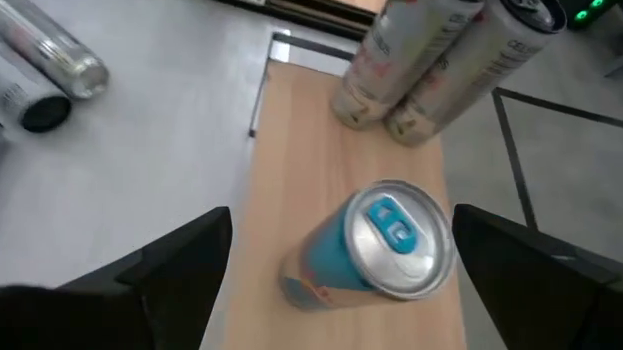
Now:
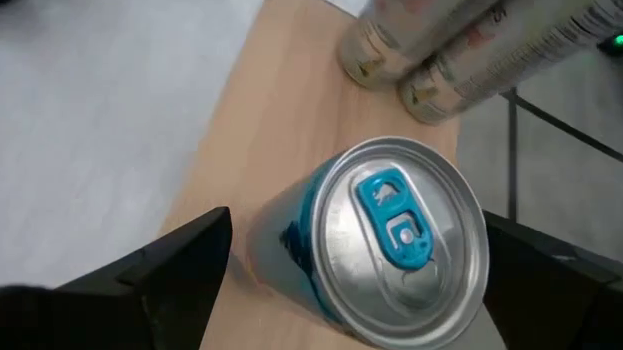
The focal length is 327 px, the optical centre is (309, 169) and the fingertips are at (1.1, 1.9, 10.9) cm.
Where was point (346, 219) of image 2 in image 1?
[364, 231]
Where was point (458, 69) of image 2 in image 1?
[425, 104]
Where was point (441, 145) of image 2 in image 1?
[430, 161]
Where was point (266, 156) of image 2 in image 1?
[296, 200]
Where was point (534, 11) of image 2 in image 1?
[466, 60]
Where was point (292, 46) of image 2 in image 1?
[296, 111]
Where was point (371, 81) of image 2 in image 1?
[362, 124]
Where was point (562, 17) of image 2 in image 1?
[486, 61]
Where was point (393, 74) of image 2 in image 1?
[377, 117]
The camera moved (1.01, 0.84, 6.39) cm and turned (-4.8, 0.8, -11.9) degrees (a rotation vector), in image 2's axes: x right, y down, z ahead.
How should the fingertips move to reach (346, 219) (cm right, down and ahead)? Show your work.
In image 1: (364, 231)
Lens distortion: small
With the camera's turn undone = (364, 231) rotated by (4.8, -0.8, 11.9) degrees = (348, 212)
Shift in y = 212 - 219 = -7 px, too small to triangulate
Depth by eye ≈ 7.7 cm
Right of the camera = (x - centre x) × depth / focal length = (346 - 309) × 7.7 / 327 = 0.9 cm
Down from the camera = (y - centre y) × depth / focal length = (219 - 169) × 7.7 / 327 = 1.2 cm
From the fingertips = (right, down, depth) - fingertips = (0.9, 1.2, 7.7) - (1.1, 1.9, 10.9) = (-0.2, -0.7, -3.2) cm
Would the fingertips close on that exact spot? maybe
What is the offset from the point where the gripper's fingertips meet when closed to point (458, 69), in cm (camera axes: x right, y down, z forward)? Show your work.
In image 1: (425, 104)
Lens distortion: small
With the camera's turn undone = (425, 104) rotated by (4.8, -0.8, 11.9) degrees = (436, 101)
Shift in y = 101 - 69 = 32 px
Pixels from centre = 101 - 169 = -68 px
Depth = (focal length × move down - pixels from centre × move ahead) / shift = (327 × 0.84 - (-68) × 6.39) / 32 = (274.68 - (-434.52)) / 32 = 709.2 / 32 = 22.2 cm
Right of the camera = (x - centre x) × depth / focal length = (458 - 309) × 22.2 / 327 = 10.1 cm
Down from the camera = (y - centre y) × depth / focal length = (69 - 169) × 22.2 / 327 = -6.8 cm
From the fingertips = (right, down, depth) - fingertips = (10.1, -6.8, 22.2) - (1.1, 1.9, 10.9) = (9.0, -8.7, 11.3) cm
Would the fingertips close on that exact spot? no
